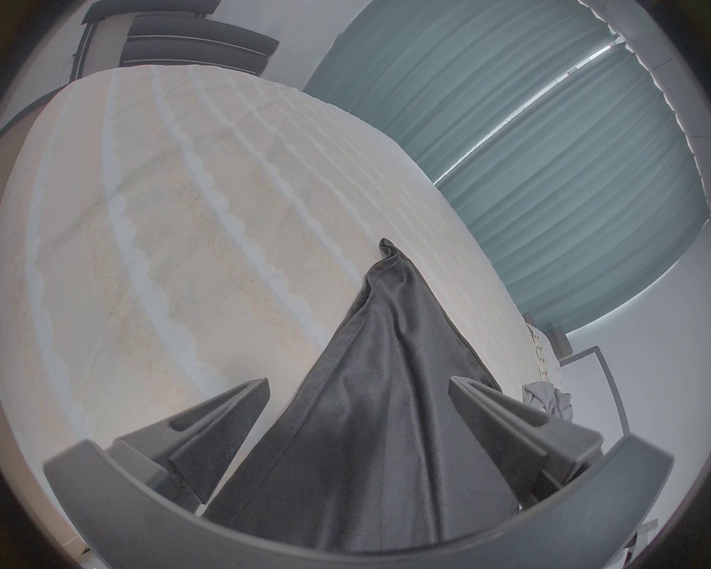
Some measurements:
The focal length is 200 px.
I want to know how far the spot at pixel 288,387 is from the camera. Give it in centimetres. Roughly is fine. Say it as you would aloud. Eleven centimetres.
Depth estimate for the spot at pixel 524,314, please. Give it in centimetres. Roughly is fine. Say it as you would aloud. One hundred thirty-four centimetres.
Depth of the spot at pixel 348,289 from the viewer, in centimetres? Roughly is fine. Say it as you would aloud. Eighteen centimetres.
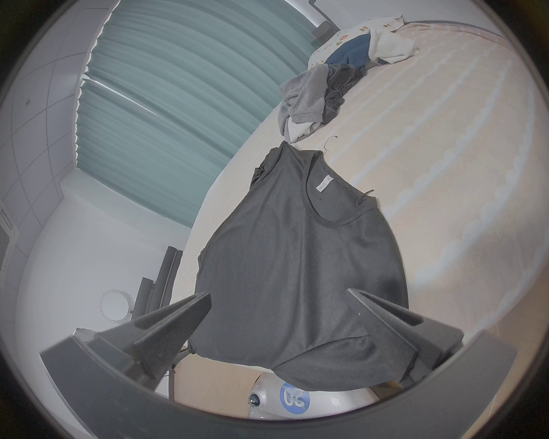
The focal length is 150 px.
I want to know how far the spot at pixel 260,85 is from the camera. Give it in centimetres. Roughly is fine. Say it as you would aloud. One hundred fourteen centimetres.
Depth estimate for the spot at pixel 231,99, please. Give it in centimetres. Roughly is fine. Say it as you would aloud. One hundred twenty-one centimetres.
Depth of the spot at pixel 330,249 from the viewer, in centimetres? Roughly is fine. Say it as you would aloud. Eighteen centimetres.
